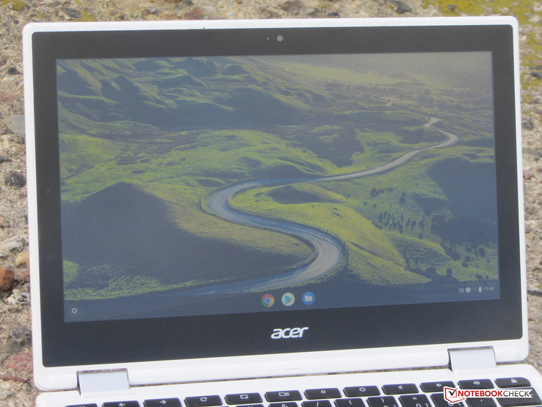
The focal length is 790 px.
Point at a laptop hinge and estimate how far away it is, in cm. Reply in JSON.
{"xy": [103, 383], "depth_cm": 45.5}
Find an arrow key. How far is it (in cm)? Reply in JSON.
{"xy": [162, 402], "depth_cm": 44.7}
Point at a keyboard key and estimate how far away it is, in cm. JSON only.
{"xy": [521, 400], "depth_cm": 45.0}
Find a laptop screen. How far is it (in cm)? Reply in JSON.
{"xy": [275, 190], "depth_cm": 46.6}
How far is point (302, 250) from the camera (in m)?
0.464
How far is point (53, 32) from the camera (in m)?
0.452
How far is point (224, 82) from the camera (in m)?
0.462
